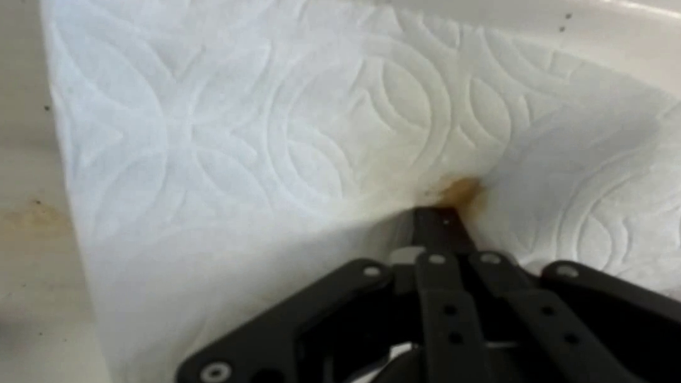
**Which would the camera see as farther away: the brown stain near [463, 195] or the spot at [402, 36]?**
the brown stain near [463, 195]

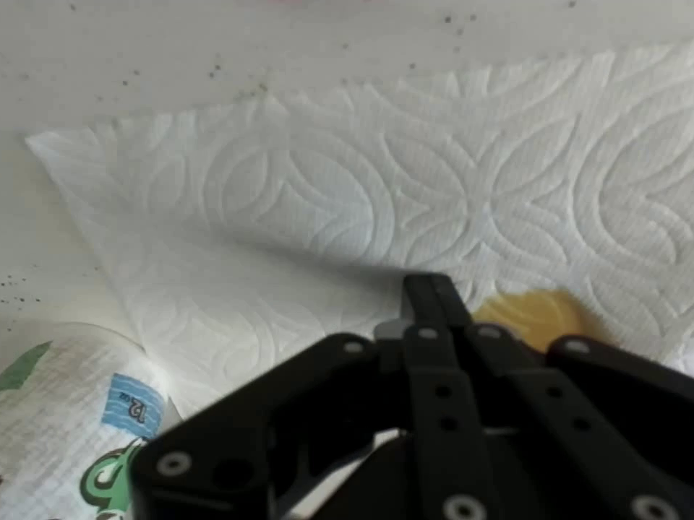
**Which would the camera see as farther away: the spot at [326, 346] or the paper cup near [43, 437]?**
the paper cup near [43, 437]

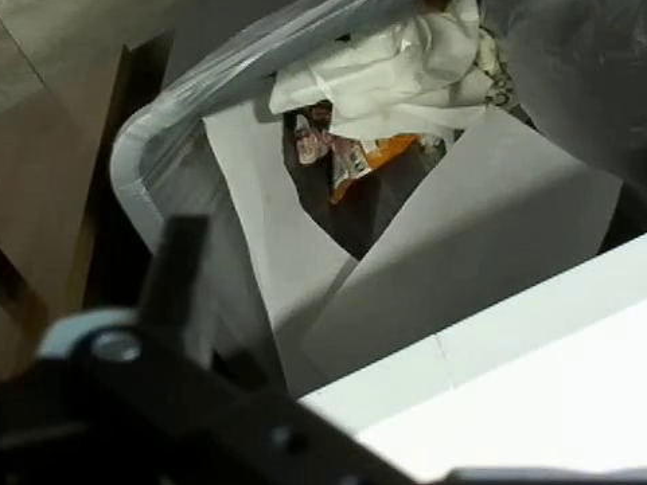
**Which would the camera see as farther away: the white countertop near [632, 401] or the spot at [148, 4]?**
the spot at [148, 4]

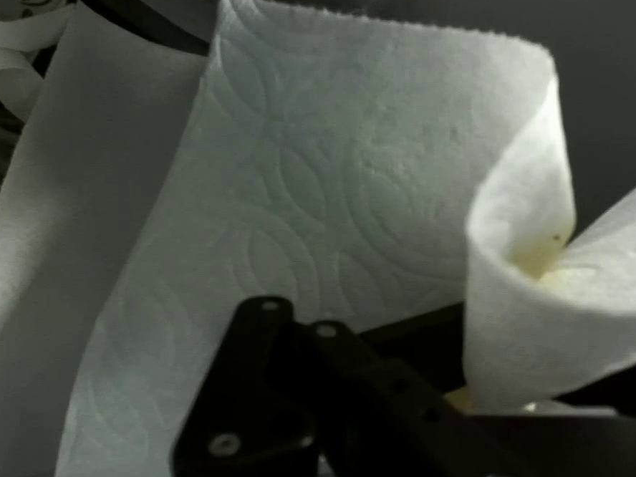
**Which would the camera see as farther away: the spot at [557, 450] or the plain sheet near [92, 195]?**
the plain sheet near [92, 195]

